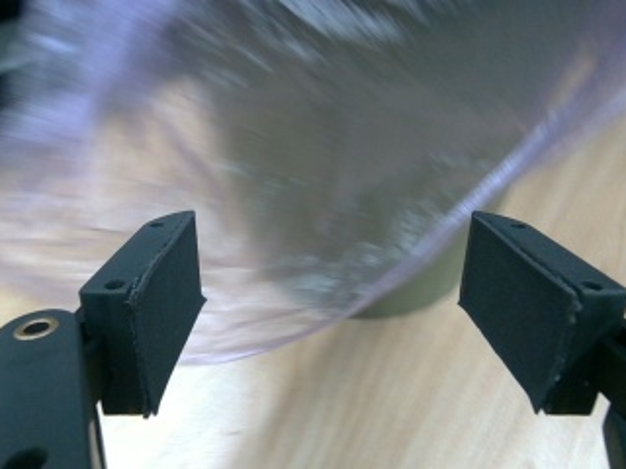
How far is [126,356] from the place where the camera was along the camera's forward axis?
70 millimetres

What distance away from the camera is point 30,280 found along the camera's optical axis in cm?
28.7

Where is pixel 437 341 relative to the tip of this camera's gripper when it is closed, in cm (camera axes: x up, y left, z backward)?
(-6.0, -6.6, -13.7)

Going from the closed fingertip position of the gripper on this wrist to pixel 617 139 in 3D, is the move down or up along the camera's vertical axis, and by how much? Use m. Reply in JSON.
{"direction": "up", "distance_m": 0.087}

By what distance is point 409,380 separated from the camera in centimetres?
23.3

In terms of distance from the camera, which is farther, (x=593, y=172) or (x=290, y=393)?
(x=593, y=172)

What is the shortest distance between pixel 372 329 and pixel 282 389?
64 millimetres

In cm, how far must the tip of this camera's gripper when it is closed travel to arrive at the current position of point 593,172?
33.3

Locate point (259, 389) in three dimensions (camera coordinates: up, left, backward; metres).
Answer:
(-0.085, 0.030, -0.232)

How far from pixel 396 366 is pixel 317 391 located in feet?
0.151

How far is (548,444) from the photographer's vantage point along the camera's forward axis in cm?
20.7

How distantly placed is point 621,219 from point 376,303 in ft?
0.657

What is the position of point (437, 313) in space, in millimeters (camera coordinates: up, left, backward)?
(-48, -75, -261)

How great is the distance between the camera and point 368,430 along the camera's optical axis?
0.215 m

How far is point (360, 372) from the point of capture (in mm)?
237

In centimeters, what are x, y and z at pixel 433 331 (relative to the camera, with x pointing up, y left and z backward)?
(-5.7, -7.1, -25.3)

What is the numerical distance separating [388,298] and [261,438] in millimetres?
106

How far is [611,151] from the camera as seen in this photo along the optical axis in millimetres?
372

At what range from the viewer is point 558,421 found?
21.5 cm

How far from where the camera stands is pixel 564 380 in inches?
2.85

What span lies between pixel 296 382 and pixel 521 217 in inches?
8.15

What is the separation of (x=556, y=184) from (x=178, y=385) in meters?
0.317
